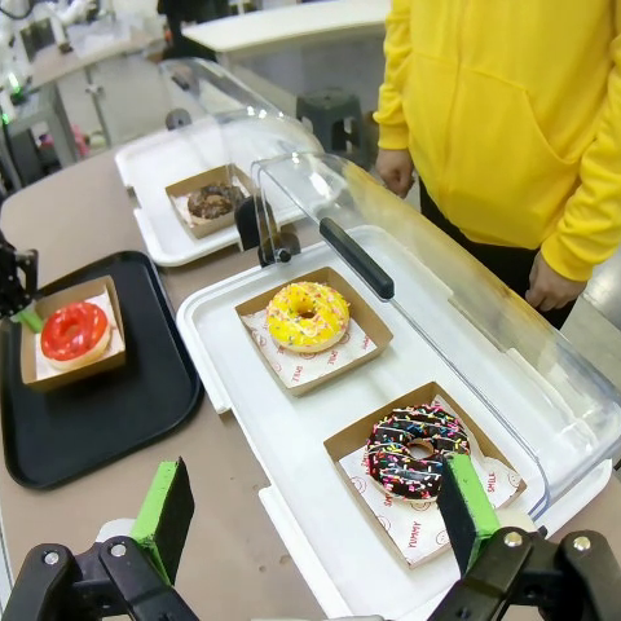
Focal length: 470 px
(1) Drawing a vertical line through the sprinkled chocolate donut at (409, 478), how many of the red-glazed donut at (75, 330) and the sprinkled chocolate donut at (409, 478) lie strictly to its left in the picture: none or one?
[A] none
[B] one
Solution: [B]
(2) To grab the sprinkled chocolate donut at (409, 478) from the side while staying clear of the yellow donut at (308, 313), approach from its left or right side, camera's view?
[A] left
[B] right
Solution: [B]
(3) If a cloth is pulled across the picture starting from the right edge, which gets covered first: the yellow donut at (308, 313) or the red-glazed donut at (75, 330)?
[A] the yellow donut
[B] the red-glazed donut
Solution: [A]
